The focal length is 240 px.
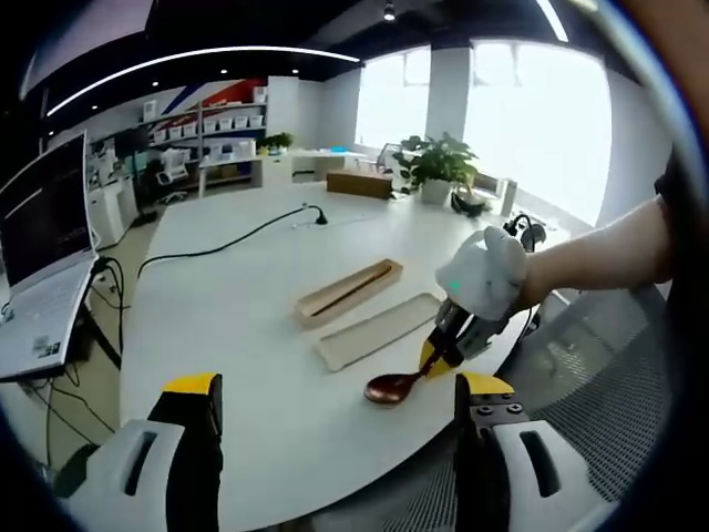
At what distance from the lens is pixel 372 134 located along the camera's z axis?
3.801 meters

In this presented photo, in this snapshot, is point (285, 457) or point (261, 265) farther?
point (261, 265)

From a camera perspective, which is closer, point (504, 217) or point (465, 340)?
point (465, 340)

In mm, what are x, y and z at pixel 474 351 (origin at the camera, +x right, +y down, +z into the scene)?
(141, 92, 219)

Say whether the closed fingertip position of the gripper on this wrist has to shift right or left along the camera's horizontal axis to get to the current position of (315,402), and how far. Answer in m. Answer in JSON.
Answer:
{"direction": "left", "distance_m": 0.035}

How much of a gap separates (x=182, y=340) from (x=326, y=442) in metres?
0.262

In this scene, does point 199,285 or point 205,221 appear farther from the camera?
point 205,221

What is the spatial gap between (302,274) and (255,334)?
0.178 metres

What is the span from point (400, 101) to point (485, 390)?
4129mm

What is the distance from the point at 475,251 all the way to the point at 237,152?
376.8cm

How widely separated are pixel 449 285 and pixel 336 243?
439mm

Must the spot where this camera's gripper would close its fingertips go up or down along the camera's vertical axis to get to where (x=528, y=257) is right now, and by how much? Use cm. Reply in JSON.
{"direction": "up", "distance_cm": 6.2}

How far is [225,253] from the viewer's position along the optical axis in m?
0.522

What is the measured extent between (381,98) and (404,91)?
0.602 metres

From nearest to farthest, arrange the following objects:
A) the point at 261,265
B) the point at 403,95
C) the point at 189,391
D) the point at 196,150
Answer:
the point at 189,391
the point at 261,265
the point at 403,95
the point at 196,150

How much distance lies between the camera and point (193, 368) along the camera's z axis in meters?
0.254

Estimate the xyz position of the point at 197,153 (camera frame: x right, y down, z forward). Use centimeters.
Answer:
(-357.7, -276.1, 429.5)

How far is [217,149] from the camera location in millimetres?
4486

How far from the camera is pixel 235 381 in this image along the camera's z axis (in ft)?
0.829

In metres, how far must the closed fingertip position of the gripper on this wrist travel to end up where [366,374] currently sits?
0.187

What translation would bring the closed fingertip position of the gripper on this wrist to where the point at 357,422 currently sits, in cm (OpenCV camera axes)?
(1.5, 12.6, 10.2)

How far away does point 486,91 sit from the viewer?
1.771 meters

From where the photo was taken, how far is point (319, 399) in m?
0.249

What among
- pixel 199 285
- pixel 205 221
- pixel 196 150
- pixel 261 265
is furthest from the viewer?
pixel 196 150

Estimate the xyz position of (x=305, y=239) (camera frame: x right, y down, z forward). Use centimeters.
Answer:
(-11.0, -7.6, 61.1)

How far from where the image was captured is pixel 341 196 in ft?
3.317

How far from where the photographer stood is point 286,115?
4824 mm
